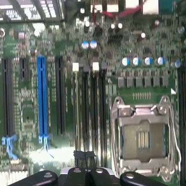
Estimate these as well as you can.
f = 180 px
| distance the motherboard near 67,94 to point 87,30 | 7.9 centimetres |
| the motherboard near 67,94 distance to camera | 20.4 centimetres |
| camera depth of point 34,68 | 20.0 centimetres |
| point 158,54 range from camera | 21.6 centimetres |
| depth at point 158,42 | 21.6 centimetres |
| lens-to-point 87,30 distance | 20.6 centimetres |
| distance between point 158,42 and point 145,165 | 14.5 centimetres |
